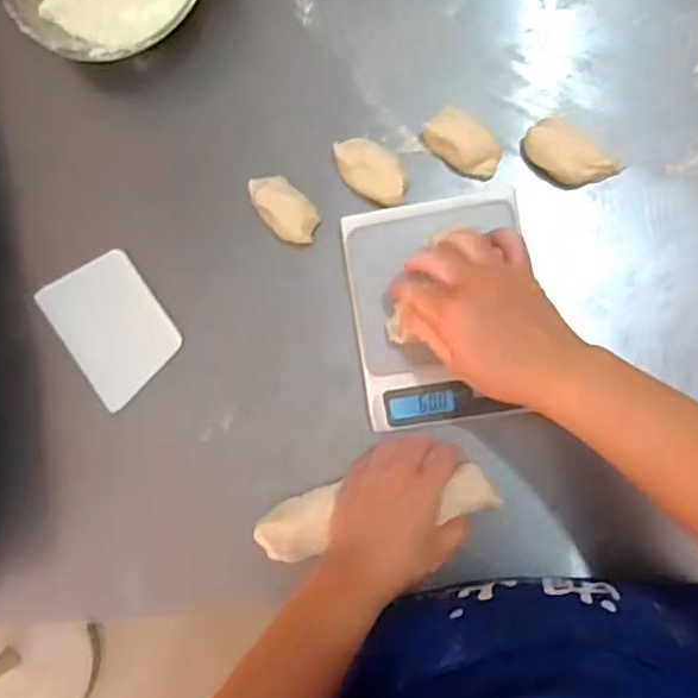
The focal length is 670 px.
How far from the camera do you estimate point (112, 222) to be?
0.64 m

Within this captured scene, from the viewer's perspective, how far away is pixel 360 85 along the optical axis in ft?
1.94

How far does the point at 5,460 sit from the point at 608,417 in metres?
0.65

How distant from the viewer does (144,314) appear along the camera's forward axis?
1.969ft

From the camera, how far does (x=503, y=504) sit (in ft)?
1.88

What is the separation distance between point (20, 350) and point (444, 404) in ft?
1.71

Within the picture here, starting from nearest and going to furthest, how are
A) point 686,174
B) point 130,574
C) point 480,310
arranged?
point 480,310 → point 686,174 → point 130,574

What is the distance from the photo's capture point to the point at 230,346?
600mm

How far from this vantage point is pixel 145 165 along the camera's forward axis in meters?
0.63

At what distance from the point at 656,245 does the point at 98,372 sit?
0.50m

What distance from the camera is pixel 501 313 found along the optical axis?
1.440ft

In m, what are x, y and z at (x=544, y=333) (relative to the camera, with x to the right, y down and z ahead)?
(0.126, -0.010, 0.430)

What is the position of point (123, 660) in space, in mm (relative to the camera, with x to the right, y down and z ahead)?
(-498, 688, 1462)

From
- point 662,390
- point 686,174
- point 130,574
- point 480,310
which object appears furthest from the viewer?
point 130,574

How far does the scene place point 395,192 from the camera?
559 millimetres

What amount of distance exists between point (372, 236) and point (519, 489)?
250 millimetres

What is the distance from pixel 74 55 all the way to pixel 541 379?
0.47 m

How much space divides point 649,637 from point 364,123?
45.5 centimetres

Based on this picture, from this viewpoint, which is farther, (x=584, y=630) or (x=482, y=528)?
(x=482, y=528)

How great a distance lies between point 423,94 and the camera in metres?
0.59

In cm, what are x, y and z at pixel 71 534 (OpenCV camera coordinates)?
(-59.7, 40.0, 143.1)

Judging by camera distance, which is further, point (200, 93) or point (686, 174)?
point (200, 93)

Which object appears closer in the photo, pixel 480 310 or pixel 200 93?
pixel 480 310
